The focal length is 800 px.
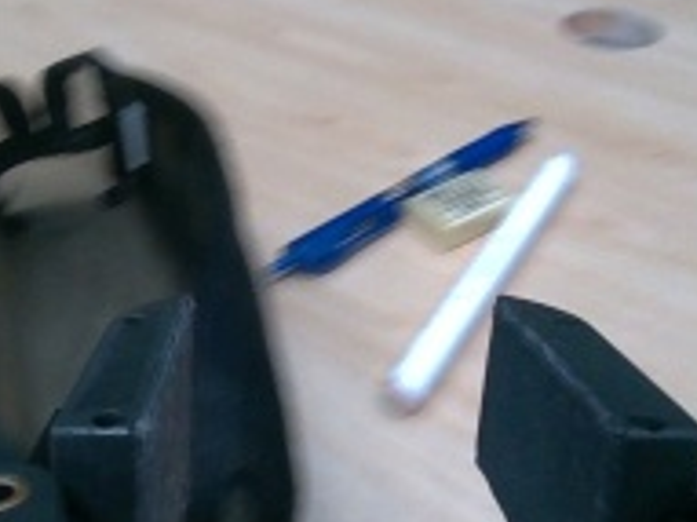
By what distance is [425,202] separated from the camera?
30.4 cm

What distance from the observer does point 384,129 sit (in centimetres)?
36.4

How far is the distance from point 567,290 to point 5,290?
197mm

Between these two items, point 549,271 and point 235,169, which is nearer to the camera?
point 549,271

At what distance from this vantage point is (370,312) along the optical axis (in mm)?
274

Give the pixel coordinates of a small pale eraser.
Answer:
(457, 206)

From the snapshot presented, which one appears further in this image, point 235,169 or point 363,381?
point 235,169

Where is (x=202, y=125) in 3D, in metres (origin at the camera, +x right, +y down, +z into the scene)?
(-0.043, -0.039, 0.233)

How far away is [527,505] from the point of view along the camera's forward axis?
0.306ft

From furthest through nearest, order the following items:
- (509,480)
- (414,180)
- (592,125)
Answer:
1. (592,125)
2. (414,180)
3. (509,480)

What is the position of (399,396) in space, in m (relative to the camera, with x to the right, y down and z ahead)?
(0.015, 0.041, 0.239)

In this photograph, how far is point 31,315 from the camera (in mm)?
260

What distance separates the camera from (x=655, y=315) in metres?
0.281

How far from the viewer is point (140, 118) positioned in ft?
0.868

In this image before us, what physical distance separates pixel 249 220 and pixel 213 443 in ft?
0.528

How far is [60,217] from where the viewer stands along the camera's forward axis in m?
0.302

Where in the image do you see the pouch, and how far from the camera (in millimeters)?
(38, 293), 269 millimeters

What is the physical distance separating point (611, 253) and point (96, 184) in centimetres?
19.7
